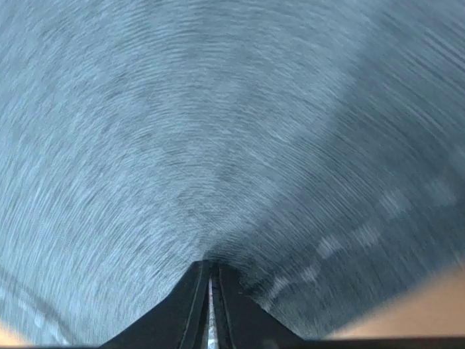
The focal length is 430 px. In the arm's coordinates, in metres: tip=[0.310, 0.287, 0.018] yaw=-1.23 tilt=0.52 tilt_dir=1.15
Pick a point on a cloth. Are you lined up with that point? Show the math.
Cloth: at (79, 136)
Where the gripper would land: (217, 264)
Error right in the picture ≈ -0.052 m
Error up in the picture ≈ 0.041 m
Picture right, in the arm's axes = (cos(yaw), sin(yaw)) = (cos(-1.23), sin(-1.23)) = (0.334, -0.942)
Picture up, in the arm's axes = (-sin(yaw), cos(yaw)) = (0.942, 0.334)
Move = error right · picture right + error up · picture up = -0.052 · (0.334, -0.942) + 0.041 · (0.942, 0.334) = (0.021, 0.063) m
Target = tip + move = (0.310, 0.287) + (0.021, 0.063) = (0.331, 0.350) m
Length of the move = √(0.021² + 0.063²) = 0.066 m
Lined up (within 0.02 m)? 0.066 ≥ 0.02, so no
